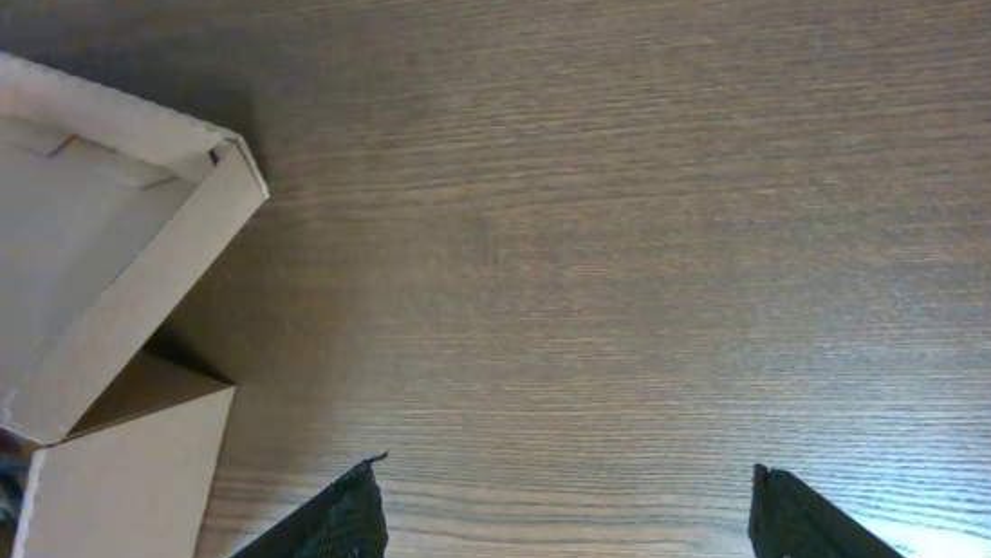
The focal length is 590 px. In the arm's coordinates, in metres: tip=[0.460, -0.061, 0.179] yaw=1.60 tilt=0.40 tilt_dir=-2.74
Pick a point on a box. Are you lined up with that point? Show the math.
Box: pixel (134, 192)
Spot straight below the gripper: (633, 333)
Gap right in the picture ≈ -0.252 m
Gap up in the picture ≈ 0.069 m
Picture right, in the arm's axes = (cos(yaw), sin(yaw)) = (cos(1.60), sin(1.60)) = (-0.029, 1.000)
Picture up, in the arm's axes = (-sin(yaw), cos(yaw)) = (-1.000, -0.029)
Move = gap right · picture right + gap up · picture up = -0.252 · (-0.029, 1.000) + 0.069 · (-1.000, -0.029) = (-0.062, -0.254) m
Goal = tip + move = (0.460, -0.061) + (-0.062, -0.254) = (0.398, -0.315) m
Distance to move = √((-0.062)² + (-0.254)²) = 0.261 m
Lined up (within 0.02 m)? 0.261 ≥ 0.02, so no
